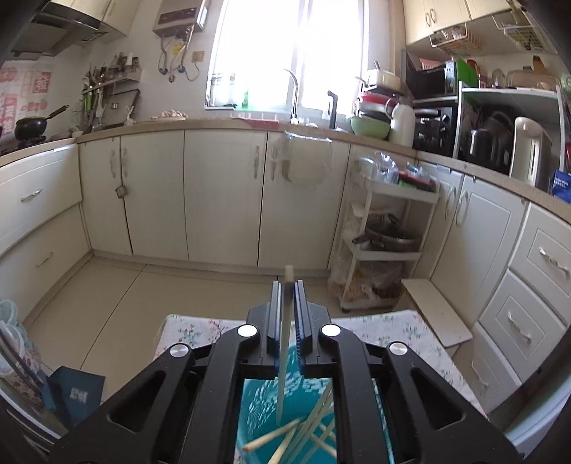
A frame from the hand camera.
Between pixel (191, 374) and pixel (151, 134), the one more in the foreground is pixel (191, 374).
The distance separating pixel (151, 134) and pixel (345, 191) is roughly 932 mm.
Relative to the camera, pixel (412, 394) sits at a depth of 41 mm.
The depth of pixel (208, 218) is 985 mm.
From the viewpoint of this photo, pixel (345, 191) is 965 mm away.
